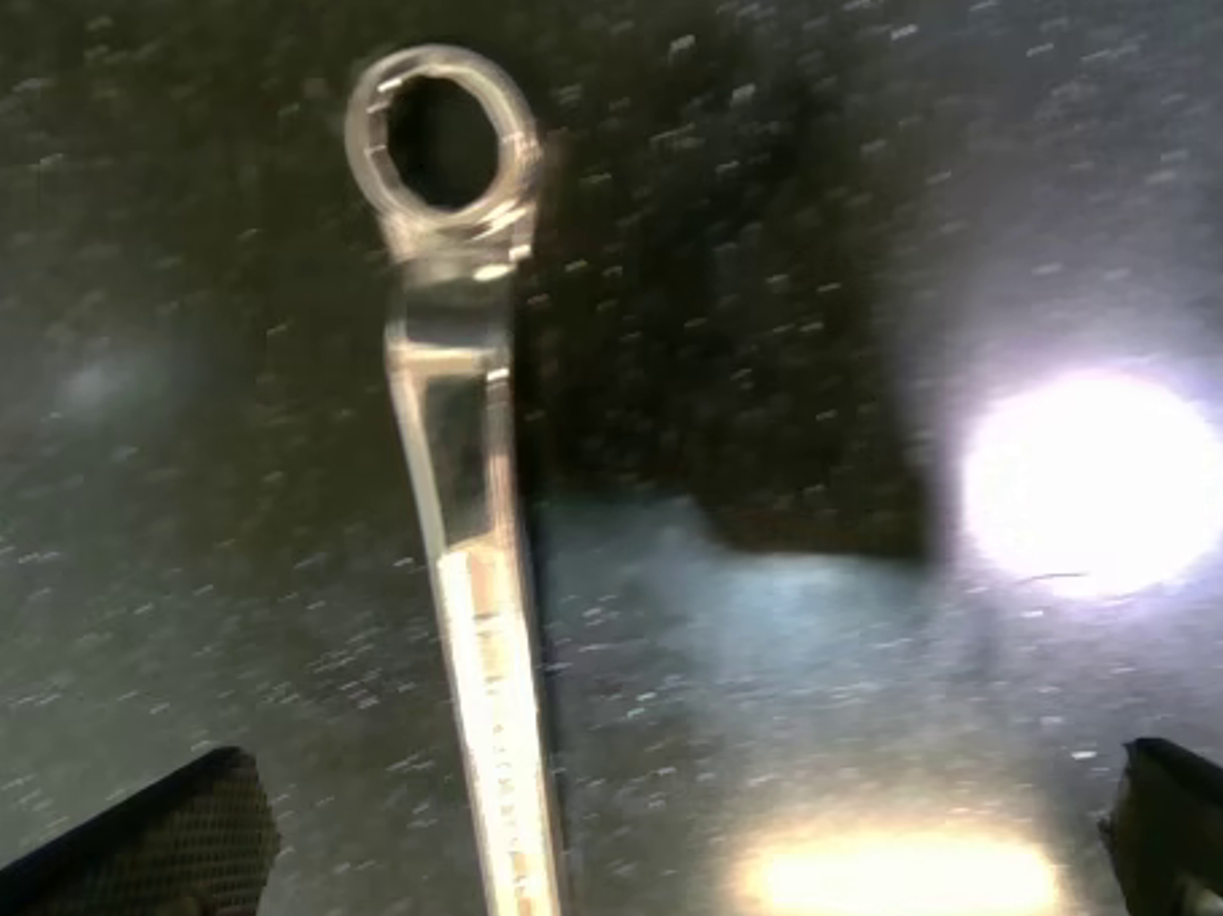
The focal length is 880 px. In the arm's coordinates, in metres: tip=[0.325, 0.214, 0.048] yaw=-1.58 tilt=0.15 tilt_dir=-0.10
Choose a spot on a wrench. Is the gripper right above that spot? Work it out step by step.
Wrench: at (472, 529)
Spot straight below the gripper: (683, 629)
Error right in the picture ≈ -0.030 m
Error up in the picture ≈ 0.018 m
Picture right, in the arm's axes = (cos(yaw), sin(yaw)) = (cos(-1.58), sin(-1.58)) = (-0.009, -1.000)
Picture up, in the arm's axes = (-sin(yaw), cos(yaw)) = (1.000, -0.009)
Move = error right × picture right + error up × picture up = -0.030 × (-0.009, -1.000) + 0.018 × (1.000, -0.009) = (0.018, 0.030) m
Target = tip + move = (0.325, 0.214) + (0.018, 0.030) = (0.343, 0.244) m
Length of the move = √(0.018² + 0.030²) = 0.035 m
Lined up (within 0.02 m)? 0.035 ≥ 0.02, so no
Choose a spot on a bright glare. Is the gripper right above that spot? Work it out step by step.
Bright glare: at (1092, 478)
Spot straight below the gripper: (683, 629)
Error right in the picture ≈ 0.059 m
Error up in the picture ≈ 0.026 m
Picture right, in the arm's axes = (cos(yaw), sin(yaw)) = (cos(-1.58), sin(-1.58)) = (-0.009, -1.000)
Picture up, in the arm's axes = (-sin(yaw), cos(yaw)) = (1.000, -0.009)
Move = error right × picture right + error up × picture up = 0.059 × (-0.009, -1.000) + 0.026 × (1.000, -0.009) = (0.025, -0.059) m
Target = tip + move = (0.325, 0.214) + (0.025, -0.059) = (0.350, 0.155) m
Length of the move = √(0.025² + (-0.059)²) = 0.064 m
Lined up (within 0.02 m)? 0.064 ≥ 0.02, so no
